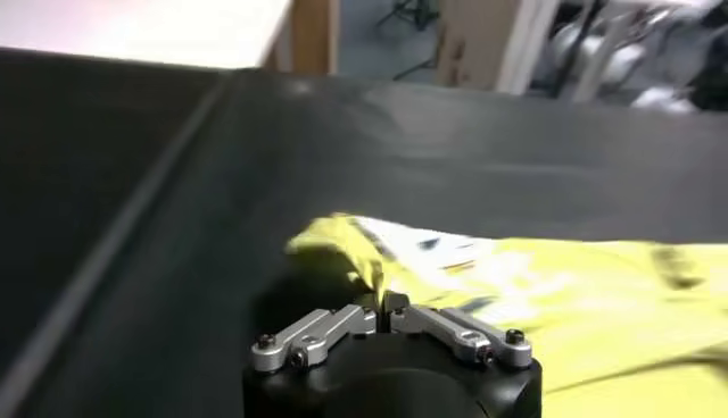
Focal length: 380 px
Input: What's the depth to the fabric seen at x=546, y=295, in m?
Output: I'd estimate 0.282 m.
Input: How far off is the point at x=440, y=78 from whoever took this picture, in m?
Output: Estimated at 1.726 m.
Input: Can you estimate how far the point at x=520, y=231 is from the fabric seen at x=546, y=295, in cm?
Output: roughly 10.0 cm
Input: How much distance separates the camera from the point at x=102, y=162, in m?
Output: Looks like 0.387 m.
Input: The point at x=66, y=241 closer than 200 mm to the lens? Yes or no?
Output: no
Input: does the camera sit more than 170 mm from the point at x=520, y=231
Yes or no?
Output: yes
